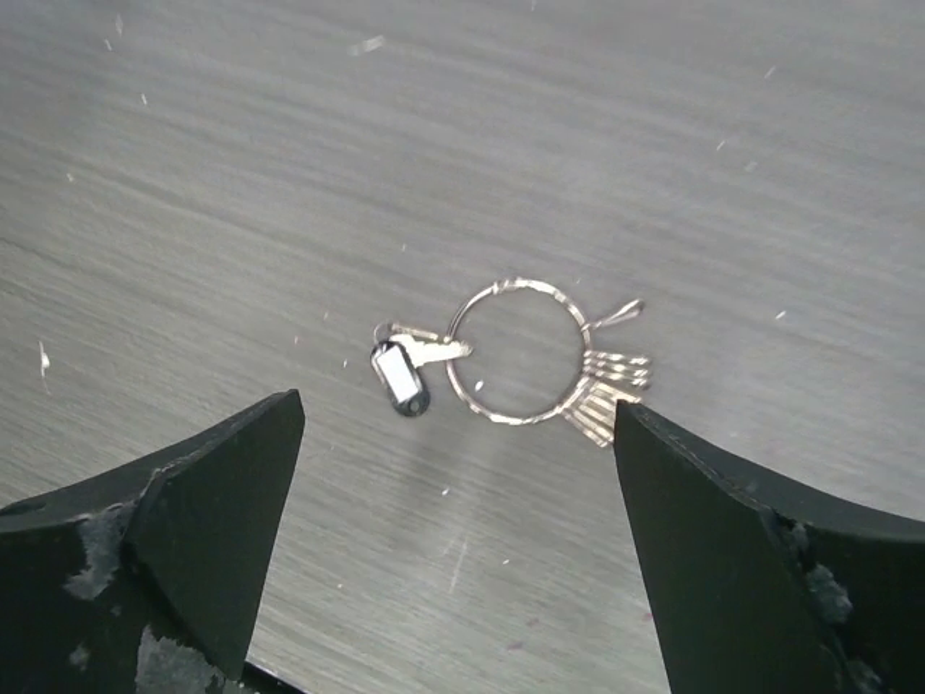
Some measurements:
Query: teleop check: sideways distance from claw to the white label? Roughly is fine. Reply in plain English.
Result: The arm's lateral step to align the jaws with the white label is 4 cm to the left.
Query: How far must the end effector move forward until its tips are level with the white label? Roughly is fine. Reply in plain English.
Result: Counting only the direction the gripper points, the white label is ahead of the jaw tips by 12 cm.
